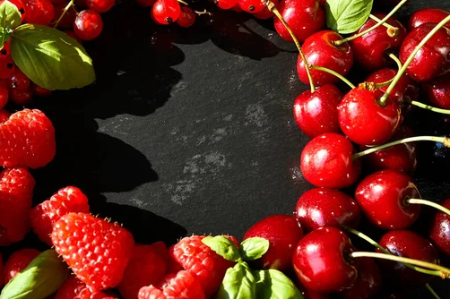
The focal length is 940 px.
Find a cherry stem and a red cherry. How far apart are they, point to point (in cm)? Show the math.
Cherry stem: pixel (394, 9), depth ≈ 30.7 cm
Red cherry: pixel (326, 209), depth ≈ 30.4 cm
Offset across the image ≈ 6.9 cm
Depth offset = 30.7 - 30.4 = 0.3 cm
Distance = √(offset across the image² + depth offset²) = √(6.9² + 0.3²) = 6.9 cm
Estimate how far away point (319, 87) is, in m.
0.324
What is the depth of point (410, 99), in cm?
31.8
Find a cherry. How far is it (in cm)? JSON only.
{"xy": [324, 260], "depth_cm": 28.8}
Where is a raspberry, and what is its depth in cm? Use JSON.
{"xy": [93, 249], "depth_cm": 28.7}
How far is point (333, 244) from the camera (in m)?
0.290
